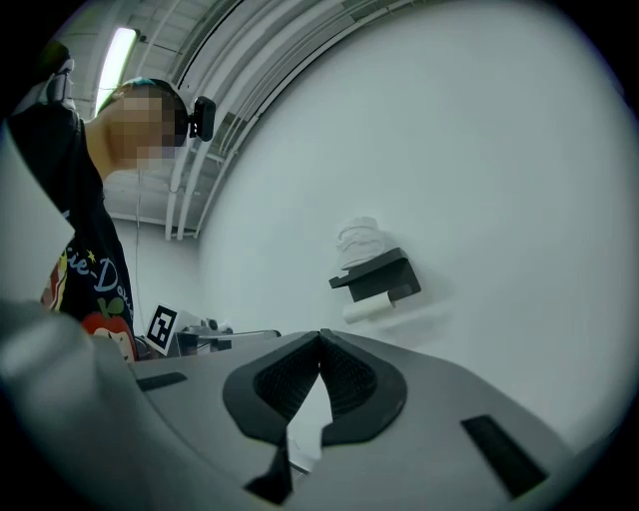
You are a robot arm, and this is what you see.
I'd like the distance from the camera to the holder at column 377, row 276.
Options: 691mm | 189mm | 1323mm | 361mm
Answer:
361mm
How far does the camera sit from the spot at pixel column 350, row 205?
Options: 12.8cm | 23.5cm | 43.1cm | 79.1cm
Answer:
43.1cm
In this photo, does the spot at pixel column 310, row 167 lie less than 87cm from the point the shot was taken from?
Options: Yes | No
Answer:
Yes
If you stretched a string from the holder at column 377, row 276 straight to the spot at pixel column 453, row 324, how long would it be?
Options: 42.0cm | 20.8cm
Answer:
20.8cm
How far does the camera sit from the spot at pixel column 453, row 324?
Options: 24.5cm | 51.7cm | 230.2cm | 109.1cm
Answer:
24.5cm
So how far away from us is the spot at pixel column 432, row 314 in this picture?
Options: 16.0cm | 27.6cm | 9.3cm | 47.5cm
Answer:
27.6cm
